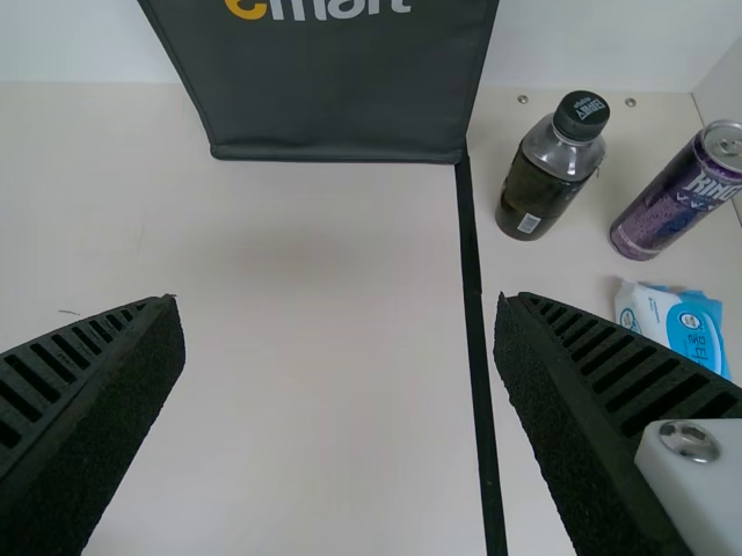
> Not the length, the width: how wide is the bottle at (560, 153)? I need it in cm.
6.7 centimeters
